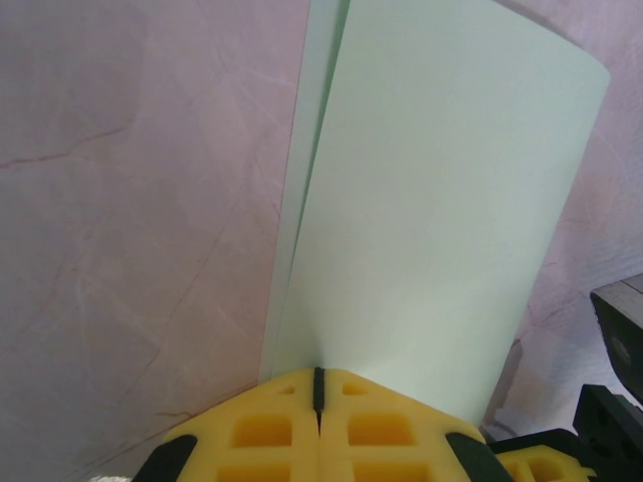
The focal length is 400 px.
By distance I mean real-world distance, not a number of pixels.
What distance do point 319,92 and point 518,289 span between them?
4.21 inches

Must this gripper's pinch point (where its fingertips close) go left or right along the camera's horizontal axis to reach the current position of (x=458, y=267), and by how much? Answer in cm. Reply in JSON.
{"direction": "right", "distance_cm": 4.0}

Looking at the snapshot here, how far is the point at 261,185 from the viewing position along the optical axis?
0.070 meters

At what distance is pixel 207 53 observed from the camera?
5.8cm

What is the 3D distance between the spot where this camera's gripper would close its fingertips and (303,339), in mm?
15

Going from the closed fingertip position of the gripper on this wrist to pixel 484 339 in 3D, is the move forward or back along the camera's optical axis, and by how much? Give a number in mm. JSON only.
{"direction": "forward", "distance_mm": 42}

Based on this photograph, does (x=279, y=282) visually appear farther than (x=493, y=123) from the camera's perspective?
No

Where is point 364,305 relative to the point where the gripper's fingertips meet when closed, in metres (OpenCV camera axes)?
(0.011, -0.020, 0.002)

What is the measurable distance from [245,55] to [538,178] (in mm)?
100

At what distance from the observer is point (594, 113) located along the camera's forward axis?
12.7cm

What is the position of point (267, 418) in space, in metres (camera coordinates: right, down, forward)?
(-0.008, 0.031, 0.069)

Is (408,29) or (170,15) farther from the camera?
(408,29)

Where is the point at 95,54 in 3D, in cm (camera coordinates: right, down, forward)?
(-2.8, -2.4, 5.0)

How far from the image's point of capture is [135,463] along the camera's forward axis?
2.90 inches

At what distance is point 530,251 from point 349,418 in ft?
0.323

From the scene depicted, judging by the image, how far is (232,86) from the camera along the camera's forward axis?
61 millimetres

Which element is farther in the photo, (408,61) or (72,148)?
(408,61)

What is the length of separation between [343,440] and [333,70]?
6.2 cm

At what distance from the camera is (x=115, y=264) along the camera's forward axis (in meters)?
0.060

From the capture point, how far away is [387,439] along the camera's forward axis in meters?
0.071

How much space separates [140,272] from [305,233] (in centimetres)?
3.1

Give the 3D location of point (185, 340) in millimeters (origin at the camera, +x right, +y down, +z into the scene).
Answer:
(-24, 18, 71)

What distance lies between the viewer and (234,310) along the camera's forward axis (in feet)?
0.246

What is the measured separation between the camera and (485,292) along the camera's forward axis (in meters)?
0.125

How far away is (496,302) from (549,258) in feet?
0.101

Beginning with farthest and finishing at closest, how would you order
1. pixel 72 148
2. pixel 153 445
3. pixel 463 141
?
pixel 463 141 → pixel 153 445 → pixel 72 148

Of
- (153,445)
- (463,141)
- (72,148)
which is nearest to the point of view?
(72,148)
